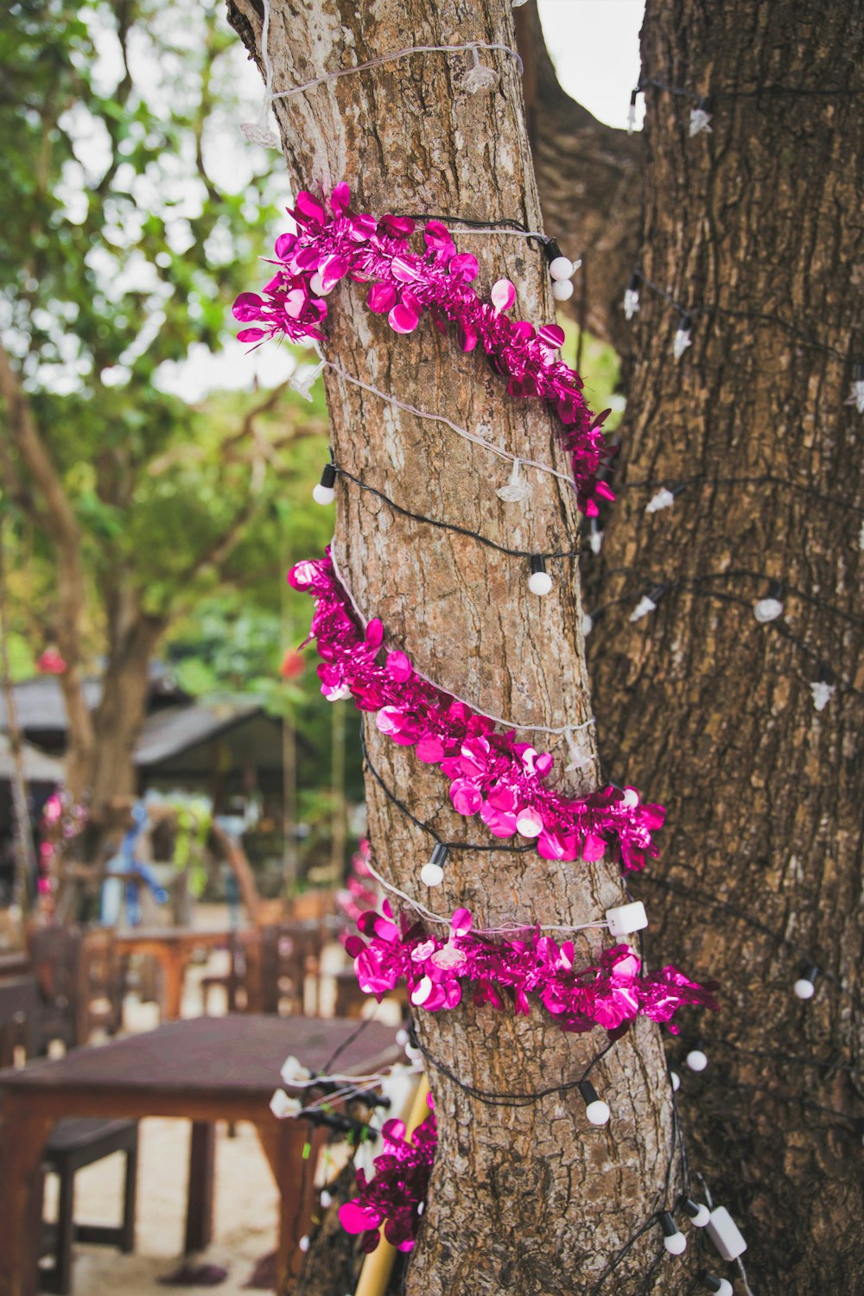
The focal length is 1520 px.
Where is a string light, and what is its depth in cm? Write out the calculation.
Pixel: (447, 422)
Opposite edges: (326, 365), (571, 485)
Size in pixels = sqrt((571 - 326)^2 + (485 - 365)^2) = 273 px
Actual size: about 21.5 cm
Distance from the camera = focal length * actual size / size in pixels = 1520 * 21.5 / 273 = 119.7 cm
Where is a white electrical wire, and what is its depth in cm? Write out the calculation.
Pixel: (477, 930)
Opposite edges: (365, 865), (606, 927)
Size in pixels = sqrt((606 - 365)^2 + (927 - 865)^2) = 249 px
Actual size: about 20.2 cm
Distance from the camera = focal length * actual size / size in pixels = 1520 * 20.2 / 249 = 123.3 cm
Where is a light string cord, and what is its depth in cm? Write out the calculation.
Pixel: (454, 695)
Opposite edges: (331, 560), (568, 733)
Size in pixels = sqrt((568 - 331)^2 + (733 - 560)^2) = 293 px
Actual size: about 23.9 cm
Distance from the camera = focal length * actual size / size in pixels = 1520 * 23.9 / 293 = 124.0 cm
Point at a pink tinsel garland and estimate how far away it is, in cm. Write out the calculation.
Pixel: (407, 306)
Opposite edges: (280, 236), (604, 415)
Size in pixels = sqrt((604 - 280)^2 + (415 - 236)^2) = 370 px
Actual size: about 28.3 cm
Distance from the camera = focal length * actual size / size in pixels = 1520 * 28.3 / 370 = 116.3 cm
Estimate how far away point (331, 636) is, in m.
1.229
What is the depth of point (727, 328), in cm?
160.8
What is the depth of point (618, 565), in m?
1.647
